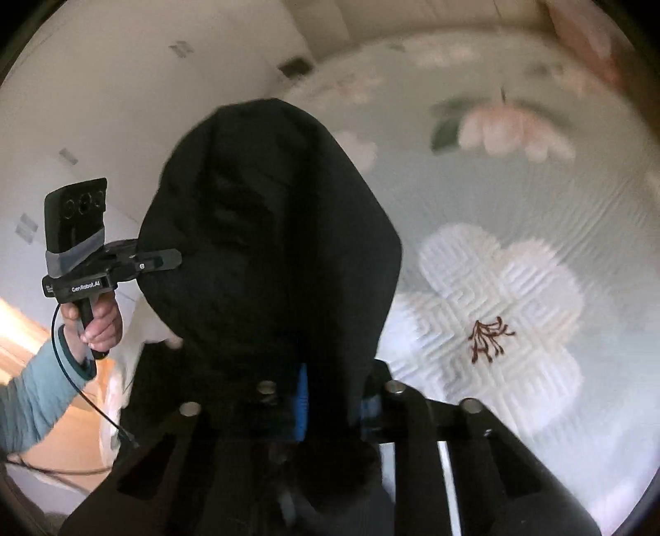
1. depth from camera for the pale floral quilt at [494, 289]
Its depth is about 18.0cm.
2. Compute the depth of the point at [160, 230] in camera coordinates.
Roughly 19.0cm from the viewpoint.
3. How far back from the lens is the point at [399, 347]?
The depth is 19.9cm.
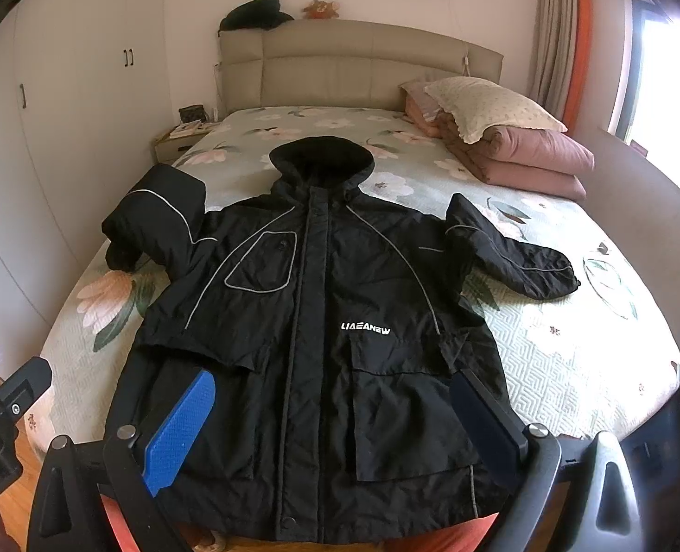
4. depth from camera for the point at [206, 387]
Its depth is about 10.0cm.
5. Compute the depth of the bed at [568, 351] in camera coordinates.
Roughly 39.2cm from the viewpoint.
6. How far back from the lens is the point at [285, 284]?
The depth is 44.2cm.
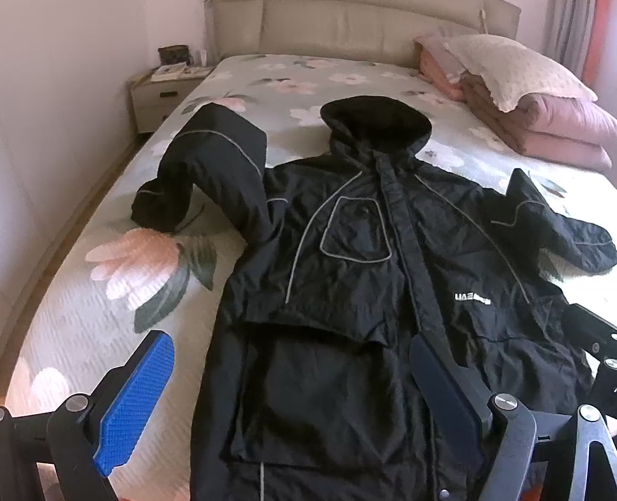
7. depth from camera for the nightstand at [157, 92]
Its depth is about 155.4cm.
8. Compute the depth of the large black hooded jacket at [354, 283] in camera coordinates.
Roughly 43.0cm from the viewpoint.
9. How far back from the lens is the point at [114, 160]?
The depth is 154.9cm.
